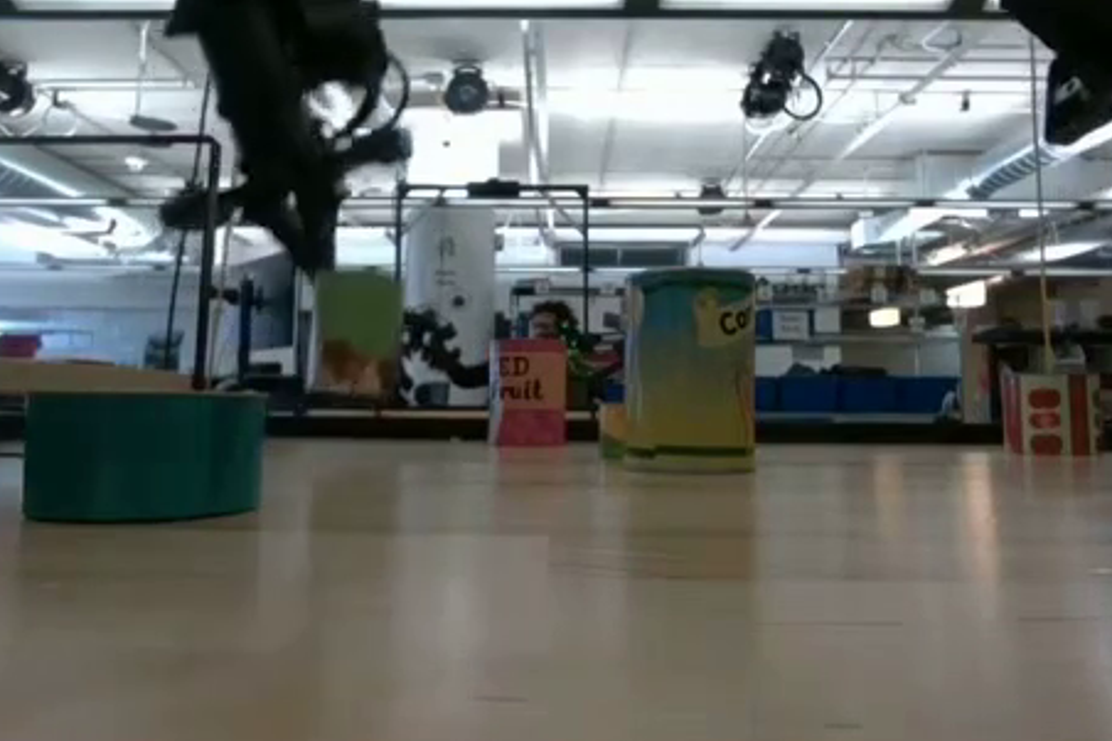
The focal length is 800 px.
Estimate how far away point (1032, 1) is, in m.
0.394
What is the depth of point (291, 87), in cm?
57.1
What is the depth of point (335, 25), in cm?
59.6
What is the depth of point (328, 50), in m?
0.595
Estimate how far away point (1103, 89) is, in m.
0.407
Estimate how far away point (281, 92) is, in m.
0.554
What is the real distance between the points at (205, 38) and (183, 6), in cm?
2.4
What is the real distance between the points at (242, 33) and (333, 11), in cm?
7.7
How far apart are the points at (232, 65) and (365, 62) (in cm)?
10.6
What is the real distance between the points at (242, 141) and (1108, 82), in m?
0.519
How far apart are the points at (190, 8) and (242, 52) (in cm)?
4.2
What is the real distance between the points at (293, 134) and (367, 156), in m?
0.058
